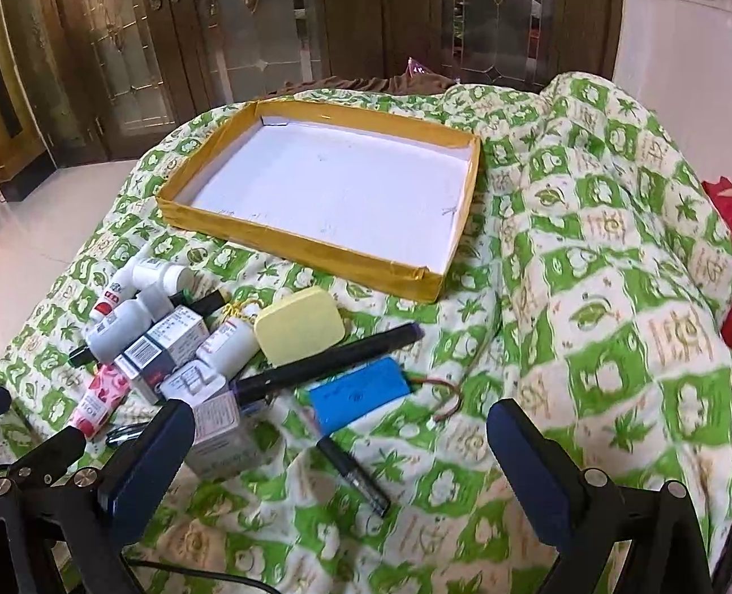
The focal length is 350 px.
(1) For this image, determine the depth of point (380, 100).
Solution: about 555 mm
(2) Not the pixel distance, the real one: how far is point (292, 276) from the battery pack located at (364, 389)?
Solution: about 127 mm
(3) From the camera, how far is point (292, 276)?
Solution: about 304 mm
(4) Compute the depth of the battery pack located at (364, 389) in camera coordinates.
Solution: about 230 mm
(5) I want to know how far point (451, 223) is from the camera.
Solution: about 343 mm
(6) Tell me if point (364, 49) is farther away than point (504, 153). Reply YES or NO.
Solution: YES
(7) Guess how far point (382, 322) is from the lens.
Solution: about 275 mm
